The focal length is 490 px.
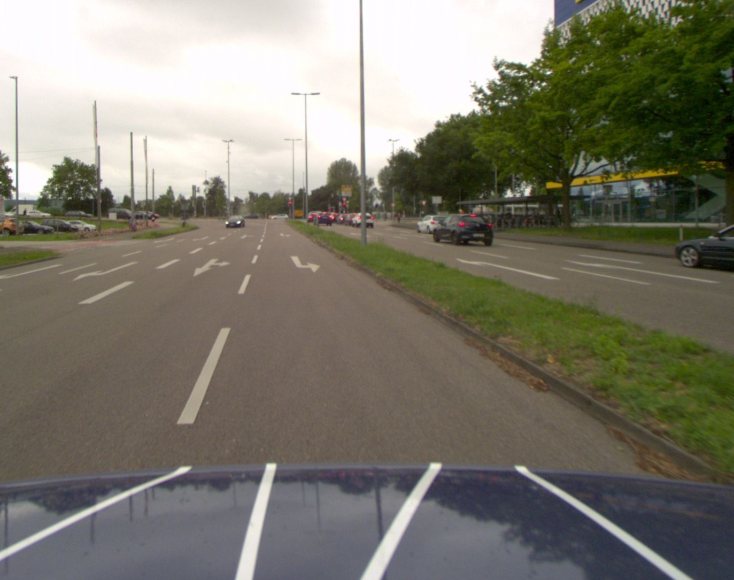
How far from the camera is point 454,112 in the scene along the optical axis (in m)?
76.0

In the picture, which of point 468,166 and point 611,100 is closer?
point 611,100

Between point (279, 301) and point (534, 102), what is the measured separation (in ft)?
105

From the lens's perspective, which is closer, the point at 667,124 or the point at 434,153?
the point at 667,124

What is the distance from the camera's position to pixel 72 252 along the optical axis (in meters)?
22.3

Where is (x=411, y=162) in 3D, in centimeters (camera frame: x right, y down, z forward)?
(463, -1451, 5565)

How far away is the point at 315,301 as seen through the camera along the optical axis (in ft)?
30.6

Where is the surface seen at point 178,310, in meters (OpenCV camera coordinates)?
(-3.43, 0.39, 8.40)

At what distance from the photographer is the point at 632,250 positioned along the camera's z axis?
23.2 meters

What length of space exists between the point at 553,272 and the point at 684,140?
13763 mm

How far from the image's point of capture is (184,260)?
695 inches

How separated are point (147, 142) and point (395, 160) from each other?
98.8 feet

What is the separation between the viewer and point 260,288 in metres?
11.0

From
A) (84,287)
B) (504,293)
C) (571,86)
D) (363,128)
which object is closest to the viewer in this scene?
(504,293)

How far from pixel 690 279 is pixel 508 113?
23.5m

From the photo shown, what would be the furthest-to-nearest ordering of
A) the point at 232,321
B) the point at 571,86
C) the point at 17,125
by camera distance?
1. the point at 17,125
2. the point at 571,86
3. the point at 232,321

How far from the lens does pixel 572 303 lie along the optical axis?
9.35 m

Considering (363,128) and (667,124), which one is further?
(667,124)

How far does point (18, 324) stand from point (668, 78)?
2361cm

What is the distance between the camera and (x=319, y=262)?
16057 millimetres

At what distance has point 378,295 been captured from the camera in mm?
9917

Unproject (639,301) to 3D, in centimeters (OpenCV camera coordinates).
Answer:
(471, 10, 1000)

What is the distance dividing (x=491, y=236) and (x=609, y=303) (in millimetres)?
13110
